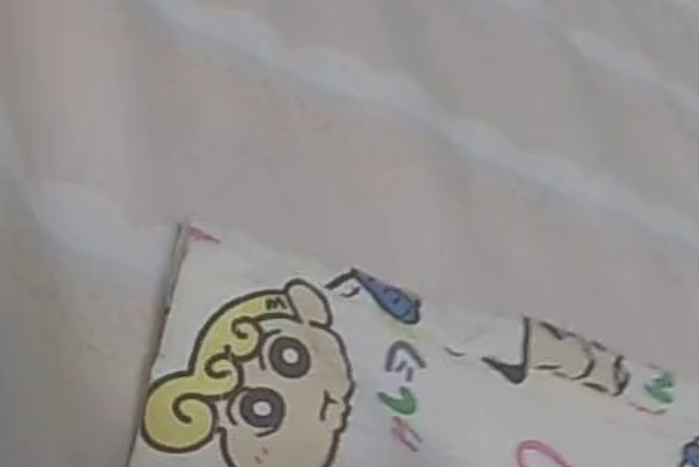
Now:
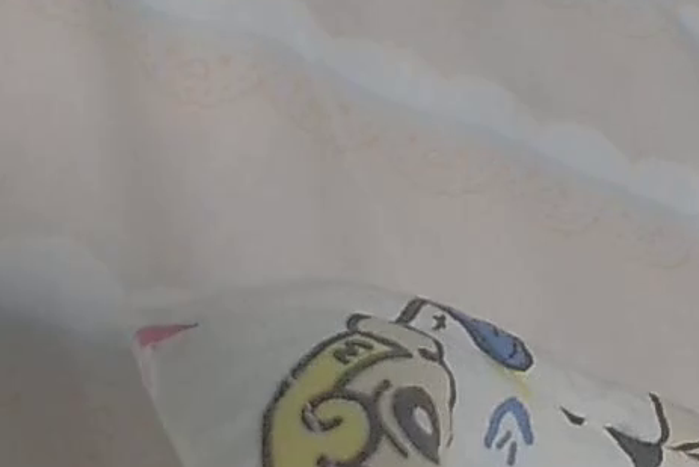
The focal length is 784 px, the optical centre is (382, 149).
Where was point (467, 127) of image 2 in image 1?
[391, 118]
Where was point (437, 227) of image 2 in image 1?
[366, 192]
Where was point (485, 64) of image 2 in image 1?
[407, 69]
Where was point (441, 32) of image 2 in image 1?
[374, 43]
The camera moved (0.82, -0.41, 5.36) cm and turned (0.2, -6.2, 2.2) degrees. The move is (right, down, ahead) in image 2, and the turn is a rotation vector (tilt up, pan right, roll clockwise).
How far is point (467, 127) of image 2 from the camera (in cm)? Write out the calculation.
Same point in image 1: (391, 118)
Lens distortion: small
Without the rotation = (391, 118) rotated by (-0.2, 6.2, -2.2) degrees = (475, 119)
Disparity in x = 475 − 467 = 8 px, too small to triangulate
Estimated depth ≈ 18.6 cm
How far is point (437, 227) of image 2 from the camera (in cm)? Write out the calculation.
Same point in image 1: (366, 192)
Lens distortion: small
Without the rotation = (366, 192) rotated by (-0.2, 6.2, -2.2) degrees = (453, 194)
Disparity in y = 194 − 227 = -33 px
Pixels from centre = 194 − 149 = 45 px
Depth = (focal length × move down − pixels from centre × move ahead) / disparity = (784 × (-0.41) − 45 × 5.36) / (-33) = (-321.44 − 241.2) / (-33) = -562.64 / (-33) = 17.0 cm
